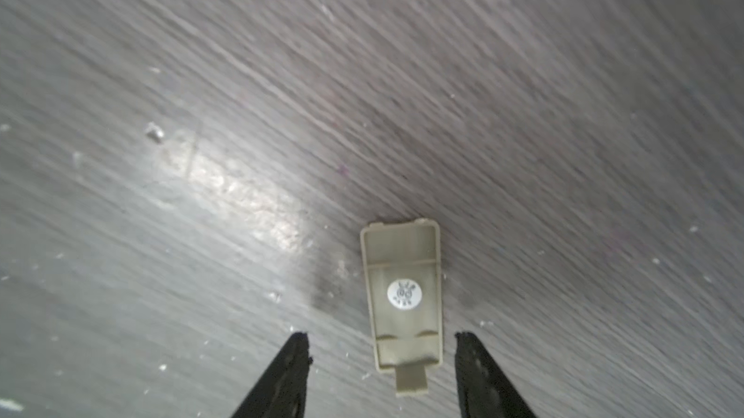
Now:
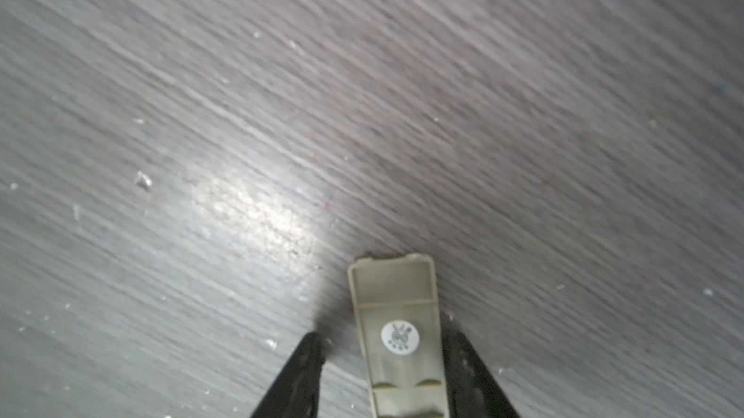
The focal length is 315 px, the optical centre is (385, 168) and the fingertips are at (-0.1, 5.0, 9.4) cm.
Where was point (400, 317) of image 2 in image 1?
[405, 276]
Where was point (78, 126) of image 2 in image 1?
[85, 70]
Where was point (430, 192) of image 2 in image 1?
[439, 162]
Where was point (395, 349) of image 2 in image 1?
[399, 304]
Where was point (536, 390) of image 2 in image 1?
[510, 341]
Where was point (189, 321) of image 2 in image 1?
[193, 274]
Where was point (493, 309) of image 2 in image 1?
[482, 270]
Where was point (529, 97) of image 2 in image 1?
[536, 82]
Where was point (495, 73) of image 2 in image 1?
[509, 57]
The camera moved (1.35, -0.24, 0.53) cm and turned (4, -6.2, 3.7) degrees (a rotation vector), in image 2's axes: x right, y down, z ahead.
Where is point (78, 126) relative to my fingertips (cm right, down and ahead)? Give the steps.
Same point in image 1: (85, 70)
Lens distortion: small
Without the rotation = (85, 70) rotated by (-4, 6.2, -3.7) degrees = (144, 118)
Disparity in x = 144 − 78 = 66 px
Pixels from centre = 144 − 385 = -241 px
Depth = (focal length × move right − pixels from centre × move ahead) ÷ disparity = (315 × 1.35 − (-241) × 0.53) ÷ 66 = (425.25 − (-127.73)) ÷ 66 = 552.98 ÷ 66 = 8.4 cm
Right of the camera = (x − centre x) × depth ÷ focal length = (78 − 385) × 8.4 ÷ 315 = -8.2 cm
Down from the camera = (y − centre y) × depth ÷ focal length = (126 − 168) × 8.4 ÷ 315 = -1.1 cm
From the fingertips = (right, down, depth) − fingertips = (-8.2, -1.1, 8.4) − (-0.1, 5.0, 9.4) = (-8.1, -6.1, -1.0) cm
Between the fingers? no
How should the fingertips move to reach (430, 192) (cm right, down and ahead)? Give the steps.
Same point in image 1: (439, 162)
Lens distortion: small
Without the rotation = (439, 162) rotated by (-4, 6.2, -3.7) degrees = (475, 179)
Disparity in x = 475 − 430 = 45 px
Pixels from centre = 475 − 385 = 90 px
Depth = (focal length × move right − pixels from centre × move ahead) ÷ disparity = (315 × 1.35 − 90 × 0.53) ÷ 45 = (425.25 − 47.7) ÷ 45 = 377.55 ÷ 45 = 8.4 cm
Right of the camera = (x − centre x) × depth ÷ focal length = (430 − 385) × 8.4 ÷ 315 = 1.2 cm
Down from the camera = (y − centre y) × depth ÷ focal length = (192 − 168) × 8.4 ÷ 315 = 0.6 cm
From the fingertips = (right, down, depth) − fingertips = (1.2, 0.6, 8.4) − (-0.1, 5.0, 9.4) = (1.3, -4.4, -1.0) cm
Between the fingers? no
